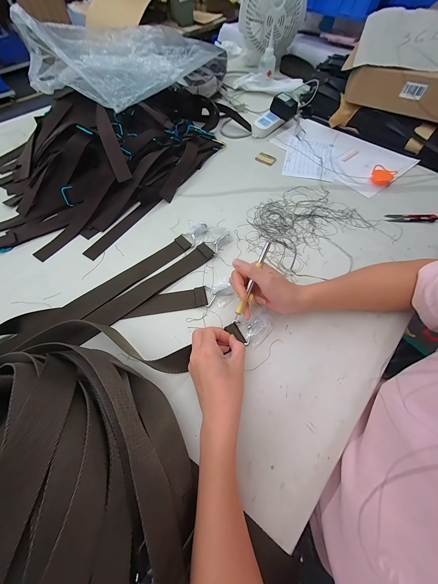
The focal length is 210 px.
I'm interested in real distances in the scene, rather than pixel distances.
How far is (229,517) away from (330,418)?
0.578ft

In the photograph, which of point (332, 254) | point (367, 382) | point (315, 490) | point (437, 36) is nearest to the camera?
point (315, 490)

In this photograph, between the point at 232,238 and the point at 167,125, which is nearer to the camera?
the point at 232,238

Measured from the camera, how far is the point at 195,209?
51.5 cm

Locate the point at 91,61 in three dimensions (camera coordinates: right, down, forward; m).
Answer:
(-0.339, -0.611, 0.531)

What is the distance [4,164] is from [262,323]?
0.86m

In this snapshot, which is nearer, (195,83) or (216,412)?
(216,412)

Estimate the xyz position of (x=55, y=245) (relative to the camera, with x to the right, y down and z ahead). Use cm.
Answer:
(-37.3, -10.7, 46.8)

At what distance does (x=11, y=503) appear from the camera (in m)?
0.17

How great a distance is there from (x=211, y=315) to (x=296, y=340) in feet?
0.50

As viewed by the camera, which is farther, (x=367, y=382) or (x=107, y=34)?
(x=107, y=34)

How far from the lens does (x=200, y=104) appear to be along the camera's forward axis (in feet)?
2.29

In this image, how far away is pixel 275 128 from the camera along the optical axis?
690 mm

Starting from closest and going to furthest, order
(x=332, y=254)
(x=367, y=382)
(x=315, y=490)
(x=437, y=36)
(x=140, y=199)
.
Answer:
1. (x=315, y=490)
2. (x=367, y=382)
3. (x=332, y=254)
4. (x=140, y=199)
5. (x=437, y=36)

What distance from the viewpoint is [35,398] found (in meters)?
0.22

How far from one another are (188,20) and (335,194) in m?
1.26

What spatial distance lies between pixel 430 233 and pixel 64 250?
2.717 ft

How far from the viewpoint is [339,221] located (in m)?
0.51

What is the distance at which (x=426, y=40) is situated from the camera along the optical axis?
23.83 inches

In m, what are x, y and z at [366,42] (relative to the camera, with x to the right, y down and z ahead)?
(0.435, -0.739, 0.612)

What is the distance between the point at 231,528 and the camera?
237 millimetres

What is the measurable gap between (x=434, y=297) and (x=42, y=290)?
660 millimetres

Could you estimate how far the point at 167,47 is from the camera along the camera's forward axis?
2.086 ft
